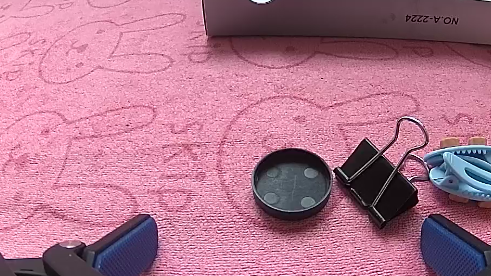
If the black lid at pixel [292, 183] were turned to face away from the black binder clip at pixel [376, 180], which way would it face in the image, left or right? left
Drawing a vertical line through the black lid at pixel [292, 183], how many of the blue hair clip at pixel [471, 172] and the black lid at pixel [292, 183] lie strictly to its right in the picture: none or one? one
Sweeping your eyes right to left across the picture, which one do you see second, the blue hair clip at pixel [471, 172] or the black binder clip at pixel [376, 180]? the black binder clip
